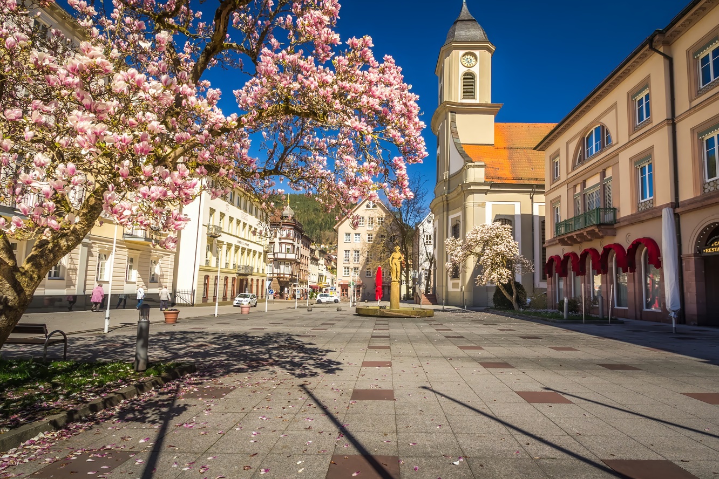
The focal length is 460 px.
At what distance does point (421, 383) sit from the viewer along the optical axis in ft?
23.5

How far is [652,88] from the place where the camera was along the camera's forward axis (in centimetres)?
2120

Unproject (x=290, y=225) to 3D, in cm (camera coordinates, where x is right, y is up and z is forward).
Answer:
(-1077, 224, 7130)

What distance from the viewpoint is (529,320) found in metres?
22.5

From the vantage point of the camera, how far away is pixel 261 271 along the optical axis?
58973 mm

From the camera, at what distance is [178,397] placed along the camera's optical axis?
6.25 meters

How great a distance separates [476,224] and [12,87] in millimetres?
36470

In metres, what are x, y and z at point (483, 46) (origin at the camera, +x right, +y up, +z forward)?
(11.88, 18.41, 43.42)

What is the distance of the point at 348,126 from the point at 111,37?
408 centimetres

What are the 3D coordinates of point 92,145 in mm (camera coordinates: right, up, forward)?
(-2314, 818, 4000)

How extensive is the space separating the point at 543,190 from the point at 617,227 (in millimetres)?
16660

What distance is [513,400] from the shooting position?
6.08m

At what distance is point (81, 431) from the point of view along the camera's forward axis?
4850 mm

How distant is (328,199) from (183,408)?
4350mm

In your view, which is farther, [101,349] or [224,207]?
[224,207]

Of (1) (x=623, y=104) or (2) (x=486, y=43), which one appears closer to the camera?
(1) (x=623, y=104)

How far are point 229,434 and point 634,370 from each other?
744 centimetres

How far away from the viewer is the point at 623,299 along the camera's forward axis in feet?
77.1

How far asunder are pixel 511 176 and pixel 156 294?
102 feet

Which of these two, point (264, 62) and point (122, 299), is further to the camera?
point (122, 299)

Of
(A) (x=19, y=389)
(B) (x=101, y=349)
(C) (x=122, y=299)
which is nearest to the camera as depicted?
(A) (x=19, y=389)

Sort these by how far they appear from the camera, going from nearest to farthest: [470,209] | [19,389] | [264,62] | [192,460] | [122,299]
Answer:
[192,460] < [19,389] < [264,62] < [122,299] < [470,209]

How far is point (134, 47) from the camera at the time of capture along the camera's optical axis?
726cm
